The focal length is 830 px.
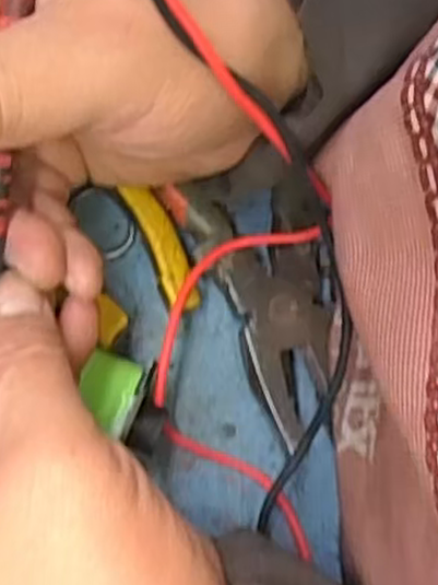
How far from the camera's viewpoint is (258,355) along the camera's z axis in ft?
0.958

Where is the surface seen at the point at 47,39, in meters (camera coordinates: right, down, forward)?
(-0.043, -0.063, 0.200)

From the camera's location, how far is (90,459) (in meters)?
0.195

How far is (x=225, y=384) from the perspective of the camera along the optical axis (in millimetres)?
306

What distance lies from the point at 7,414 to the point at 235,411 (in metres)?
0.118

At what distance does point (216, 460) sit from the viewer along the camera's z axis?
29.8 centimetres

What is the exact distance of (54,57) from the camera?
0.197 metres

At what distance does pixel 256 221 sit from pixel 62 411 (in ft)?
0.434

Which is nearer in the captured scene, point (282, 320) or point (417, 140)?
point (417, 140)

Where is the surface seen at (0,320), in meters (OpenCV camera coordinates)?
(-0.060, 0.008, 0.227)

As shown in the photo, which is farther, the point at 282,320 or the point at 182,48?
the point at 282,320

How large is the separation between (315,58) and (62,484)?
0.417ft

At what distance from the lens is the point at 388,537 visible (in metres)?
0.238

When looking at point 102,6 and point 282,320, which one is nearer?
point 102,6

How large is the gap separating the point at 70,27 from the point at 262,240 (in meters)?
0.118

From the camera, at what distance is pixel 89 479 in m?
0.193

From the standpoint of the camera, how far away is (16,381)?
209mm

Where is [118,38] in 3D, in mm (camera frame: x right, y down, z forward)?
(-25, -62, 199)

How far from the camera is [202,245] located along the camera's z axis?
297mm

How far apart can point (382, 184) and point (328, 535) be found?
0.446 feet
